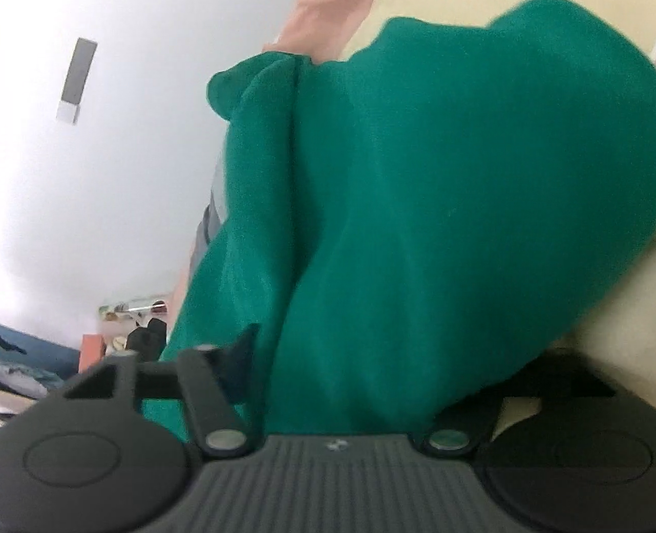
Of pixel (453, 381) and pixel (163, 234), the shallower in depth is pixel (453, 381).
Seen from the camera, pixel (525, 485) lies at a depth of 5 cm.
The distance from the camera to pixel (103, 253) is 163 cm.
From where the picture was taken, pixel (176, 258) is about 176 cm away.
